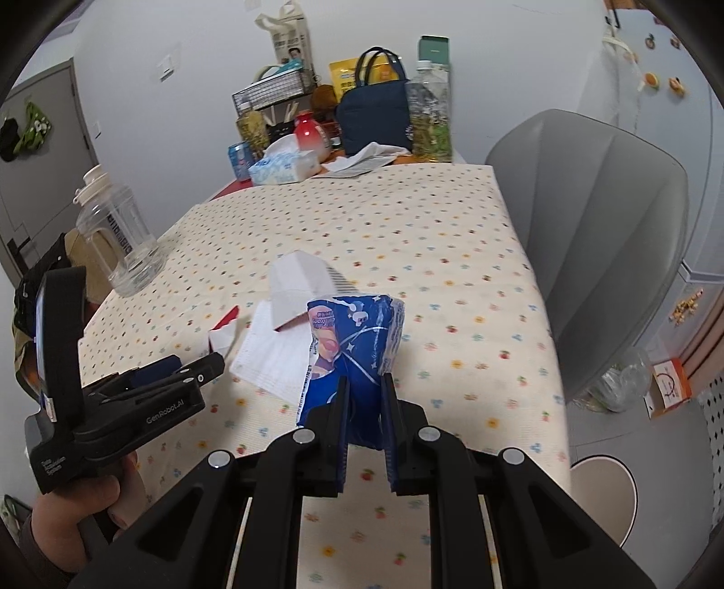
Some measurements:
<question>Find the distance between pixel (x=440, y=294) and the camera. No need to be exact. Tell me briefly.</question>
<answer>About 236 millimetres from the camera.</answer>
<question>Report the point-to-point distance between pixel (x=164, y=333) and pixel (x=575, y=151). No need to be exact. Tell me briefly.</question>
<answer>Somewhere around 739 millimetres.</answer>
<question>Depth of pixel (x=239, y=402) from the viewer? No need to be exact. Answer in a sentence.</question>
<answer>That's 190 millimetres.</answer>
<question>Which is closer: pixel (x=575, y=151), pixel (x=516, y=309)? Answer in a sentence.</question>
<answer>Pixel (x=516, y=309) sits closer.</answer>
<question>ok so pixel (x=450, y=145) and pixel (x=278, y=422), which one is further away from the camera in this shot
Answer in a sentence.</question>
<answer>Pixel (x=450, y=145), it's more distant.</answer>
<question>I'd like the distance from the camera to pixel (x=164, y=333). No need to be exact. Tell me briefly.</question>
<answer>263 millimetres.</answer>
<question>How far apart, point to point, are pixel (x=440, y=294) and pixel (x=278, y=422)? No need to be exact. Tell me briefly.</question>
<answer>Estimated: 166 millimetres.</answer>
